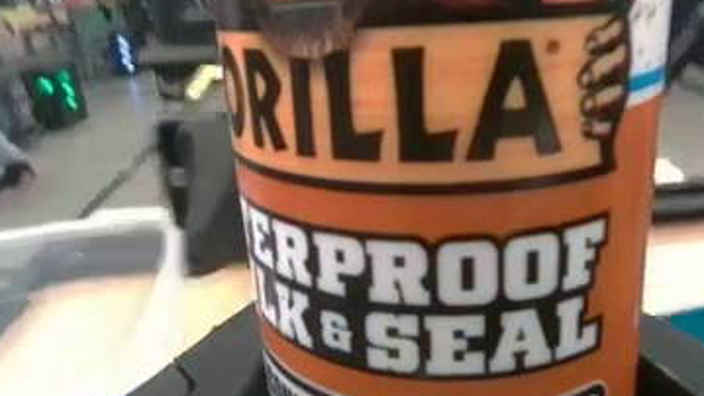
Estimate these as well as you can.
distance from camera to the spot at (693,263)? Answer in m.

0.570 meters

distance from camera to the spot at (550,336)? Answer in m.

0.061 meters

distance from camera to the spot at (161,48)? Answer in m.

1.188 meters

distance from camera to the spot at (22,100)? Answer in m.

4.261 meters

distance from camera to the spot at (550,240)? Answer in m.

0.059 meters

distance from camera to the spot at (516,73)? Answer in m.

0.054 meters

